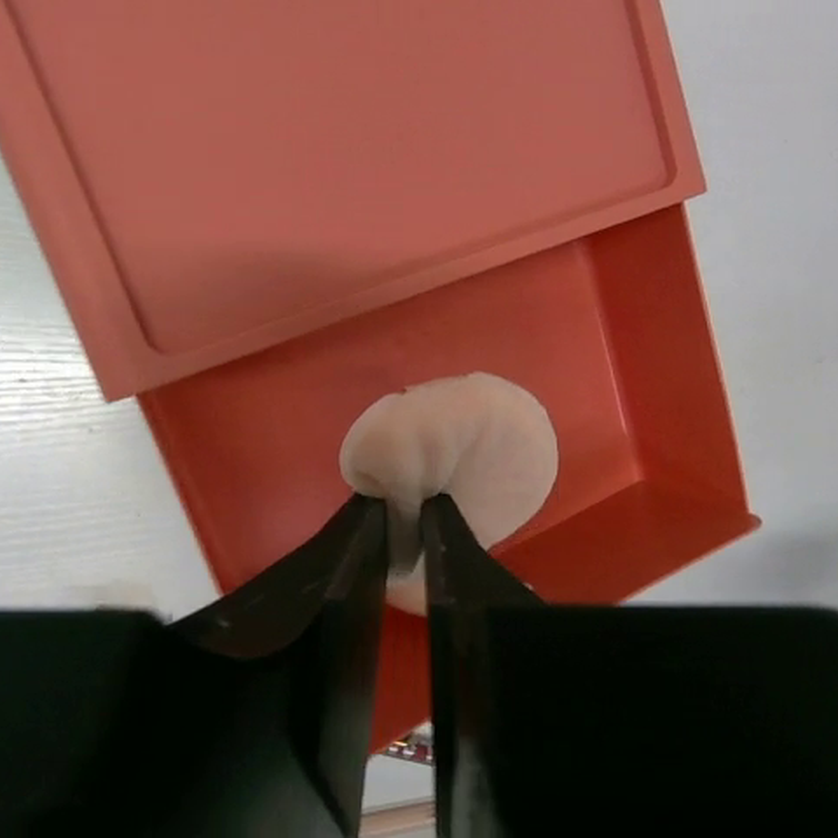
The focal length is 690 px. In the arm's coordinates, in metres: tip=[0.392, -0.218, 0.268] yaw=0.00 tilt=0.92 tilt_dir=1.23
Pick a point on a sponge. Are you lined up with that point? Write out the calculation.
Sponge: at (468, 437)
Spot straight below the gripper: (403, 501)
Gap right in the image ≈ 0.014 m
Gap up in the image ≈ 0.014 m
Image right, in the arm's axes = (cos(yaw), sin(yaw)) = (cos(0.00), sin(0.00)) = (1.000, 0.000)
Image up, in the arm's axes = (-sin(yaw), cos(yaw)) = (0.000, 1.000)
Move = gap right × image right + gap up × image up = 0.014 × (1.000, 0.000) + 0.014 × (0.000, 1.000) = (0.014, 0.014) m
Goal = tip + move = (0.392, -0.218) + (0.014, 0.014) = (0.406, -0.204) m
Length of the move = √(0.014² + 0.014²) = 0.01980 m
Lined up (within 0.02 m)? 0.01980 < 0.02, so yes
